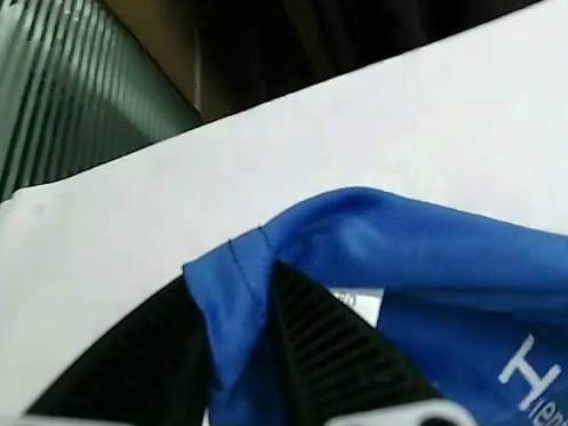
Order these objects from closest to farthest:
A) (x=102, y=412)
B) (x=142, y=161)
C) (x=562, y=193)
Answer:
(x=102, y=412) → (x=562, y=193) → (x=142, y=161)

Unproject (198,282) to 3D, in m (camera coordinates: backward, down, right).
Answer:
(-0.118, 0.016, -0.020)

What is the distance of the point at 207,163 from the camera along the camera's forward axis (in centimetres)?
58.6

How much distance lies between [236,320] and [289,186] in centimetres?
40.9

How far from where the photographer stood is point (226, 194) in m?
0.55

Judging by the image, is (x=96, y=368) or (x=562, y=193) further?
(x=562, y=193)

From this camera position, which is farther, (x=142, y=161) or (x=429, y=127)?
(x=142, y=161)

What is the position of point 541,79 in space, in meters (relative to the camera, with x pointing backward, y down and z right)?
(-0.473, -0.122, 0.234)

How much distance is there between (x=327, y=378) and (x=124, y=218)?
537mm

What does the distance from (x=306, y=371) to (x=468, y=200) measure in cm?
37.9

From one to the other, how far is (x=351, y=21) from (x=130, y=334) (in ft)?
3.23

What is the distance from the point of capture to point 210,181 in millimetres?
570

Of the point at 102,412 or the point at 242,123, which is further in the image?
the point at 242,123

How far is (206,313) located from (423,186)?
0.38 meters

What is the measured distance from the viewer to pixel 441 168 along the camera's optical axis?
0.47 meters

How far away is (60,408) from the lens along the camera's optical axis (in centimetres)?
8.3

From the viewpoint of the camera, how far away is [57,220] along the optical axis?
2.095ft

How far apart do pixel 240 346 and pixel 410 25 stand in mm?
936

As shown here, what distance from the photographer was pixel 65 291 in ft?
1.86

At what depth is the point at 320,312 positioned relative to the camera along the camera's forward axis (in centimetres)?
10.9

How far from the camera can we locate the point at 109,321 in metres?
0.52

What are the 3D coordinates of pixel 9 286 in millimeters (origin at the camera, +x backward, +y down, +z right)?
(-610, 86, -324)

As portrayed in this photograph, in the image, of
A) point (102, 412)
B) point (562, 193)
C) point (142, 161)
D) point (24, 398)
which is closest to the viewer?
point (102, 412)
